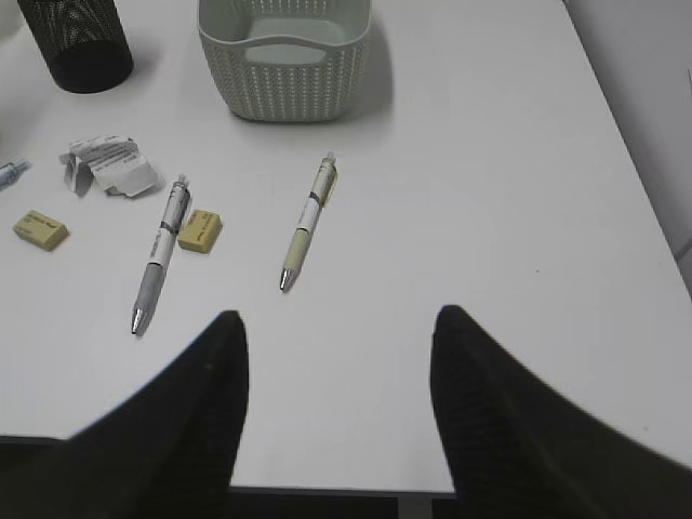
<question>I'd like the distance from the camera to the spot at x=28, y=338.
A) 7.4 centimetres B) 3.4 centimetres C) 35.8 centimetres D) 16.3 centimetres</question>
<answer>C)</answer>
<question>Which is nearest the camera out of the spot at x=250, y=488 and the spot at x=115, y=262?
A) the spot at x=115, y=262 B) the spot at x=250, y=488</question>
<answer>B)</answer>
<question>Determine whether the spot at x=27, y=220 or the spot at x=388, y=465 is closer to the camera.
A) the spot at x=27, y=220 B) the spot at x=388, y=465</question>
<answer>B)</answer>
<question>what is distance between the spot at x=250, y=488 and the spot at x=269, y=68
A) 126.2 centimetres B) 254.6 centimetres C) 62.5 centimetres D) 31.0 centimetres</question>
<answer>D)</answer>
